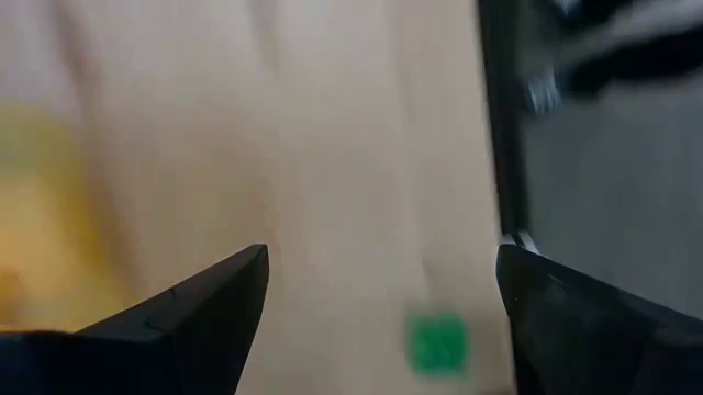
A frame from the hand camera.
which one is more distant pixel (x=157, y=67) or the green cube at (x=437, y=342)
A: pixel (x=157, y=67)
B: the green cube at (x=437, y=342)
B: the green cube at (x=437, y=342)
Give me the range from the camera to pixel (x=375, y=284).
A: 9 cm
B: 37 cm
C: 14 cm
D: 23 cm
D: 23 cm
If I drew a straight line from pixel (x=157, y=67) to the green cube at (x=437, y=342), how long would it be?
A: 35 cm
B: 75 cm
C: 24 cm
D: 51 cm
C: 24 cm
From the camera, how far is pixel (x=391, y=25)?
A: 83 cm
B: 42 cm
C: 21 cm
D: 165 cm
C: 21 cm
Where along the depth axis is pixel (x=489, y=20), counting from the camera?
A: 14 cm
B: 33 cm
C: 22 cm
C: 22 cm
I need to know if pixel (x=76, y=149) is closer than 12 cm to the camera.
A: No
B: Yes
A: No
